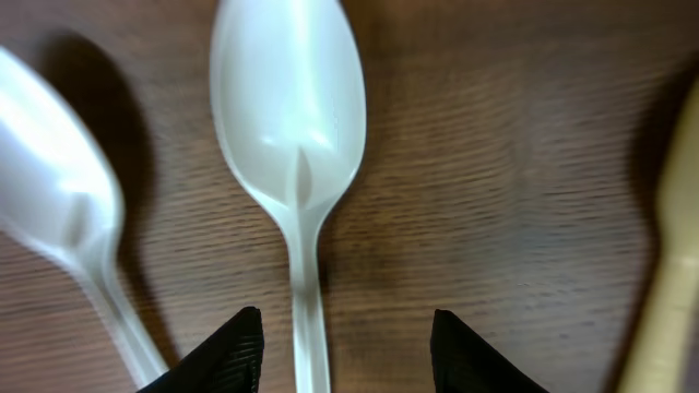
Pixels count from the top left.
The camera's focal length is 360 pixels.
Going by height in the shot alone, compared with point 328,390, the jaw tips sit higher.
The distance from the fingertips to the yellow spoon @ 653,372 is 4 inches.
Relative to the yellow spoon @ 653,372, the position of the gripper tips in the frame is higher.
